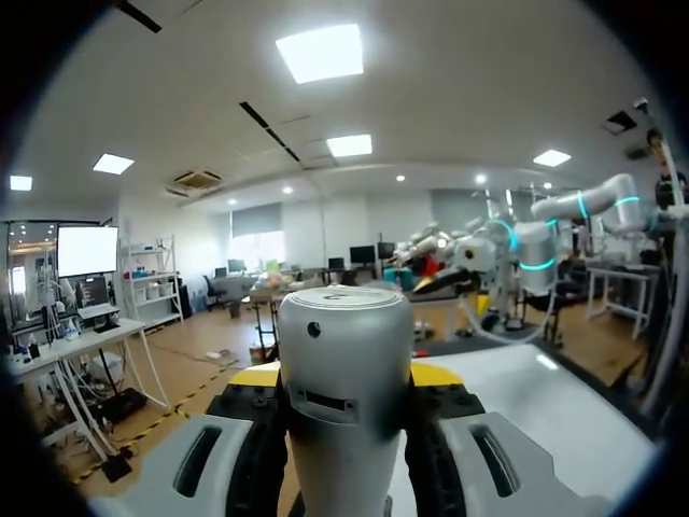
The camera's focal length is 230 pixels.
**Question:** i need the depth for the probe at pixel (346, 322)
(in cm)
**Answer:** 7.0 centimetres

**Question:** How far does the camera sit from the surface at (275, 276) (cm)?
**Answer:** 209.4 centimetres

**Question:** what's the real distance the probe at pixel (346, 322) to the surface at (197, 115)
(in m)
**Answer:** 2.667 metres

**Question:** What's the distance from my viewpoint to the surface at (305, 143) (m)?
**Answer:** 2.805 metres

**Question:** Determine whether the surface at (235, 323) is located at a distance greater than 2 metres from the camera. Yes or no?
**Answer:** Yes

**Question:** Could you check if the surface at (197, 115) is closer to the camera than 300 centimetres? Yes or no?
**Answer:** Yes

